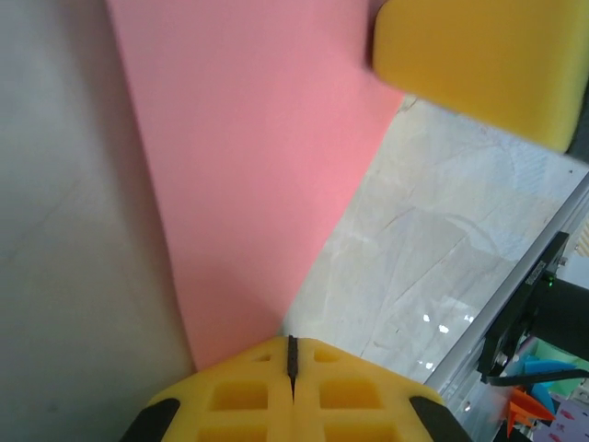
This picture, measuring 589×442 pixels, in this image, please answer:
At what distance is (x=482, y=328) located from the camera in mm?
275

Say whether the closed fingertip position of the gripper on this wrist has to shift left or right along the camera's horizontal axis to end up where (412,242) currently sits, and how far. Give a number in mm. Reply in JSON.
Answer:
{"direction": "right", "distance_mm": 44}

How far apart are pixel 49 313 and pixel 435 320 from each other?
175mm

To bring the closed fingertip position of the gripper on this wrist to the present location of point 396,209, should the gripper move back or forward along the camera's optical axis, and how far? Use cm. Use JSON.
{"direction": "forward", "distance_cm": 1.9}

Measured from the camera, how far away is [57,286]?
4.9cm

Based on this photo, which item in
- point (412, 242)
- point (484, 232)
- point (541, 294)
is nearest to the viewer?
point (412, 242)

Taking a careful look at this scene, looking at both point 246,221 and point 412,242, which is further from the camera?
point 412,242

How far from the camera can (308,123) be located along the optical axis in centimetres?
7.3

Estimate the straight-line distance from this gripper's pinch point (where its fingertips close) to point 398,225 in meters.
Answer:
0.06

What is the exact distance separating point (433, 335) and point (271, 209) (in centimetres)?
15.1

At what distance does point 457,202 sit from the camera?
0.15 m

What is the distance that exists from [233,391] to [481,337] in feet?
0.91

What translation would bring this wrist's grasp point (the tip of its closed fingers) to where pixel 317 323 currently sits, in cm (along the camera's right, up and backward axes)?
(0.7, 0.7, -0.9)

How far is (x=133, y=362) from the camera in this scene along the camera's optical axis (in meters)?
0.06

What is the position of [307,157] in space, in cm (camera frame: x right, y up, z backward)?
(0.4, 1.4, -7.6)

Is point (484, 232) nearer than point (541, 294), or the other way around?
point (484, 232)

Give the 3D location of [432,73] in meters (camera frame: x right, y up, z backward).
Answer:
(0.027, 0.028, -0.069)

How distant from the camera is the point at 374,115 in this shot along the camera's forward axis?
8.8cm

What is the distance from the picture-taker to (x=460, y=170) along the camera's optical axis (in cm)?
13.9

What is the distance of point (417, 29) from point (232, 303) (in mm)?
65

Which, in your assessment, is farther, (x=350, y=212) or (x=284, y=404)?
(x=350, y=212)

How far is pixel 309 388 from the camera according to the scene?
6.7cm

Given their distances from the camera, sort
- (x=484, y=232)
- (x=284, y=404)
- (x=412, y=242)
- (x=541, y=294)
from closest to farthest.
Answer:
(x=284, y=404), (x=412, y=242), (x=484, y=232), (x=541, y=294)

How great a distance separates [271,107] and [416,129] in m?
0.06

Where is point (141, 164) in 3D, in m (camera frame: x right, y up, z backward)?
(-0.021, 0.008, -0.052)

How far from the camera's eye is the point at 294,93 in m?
0.07

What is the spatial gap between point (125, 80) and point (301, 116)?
3.4cm
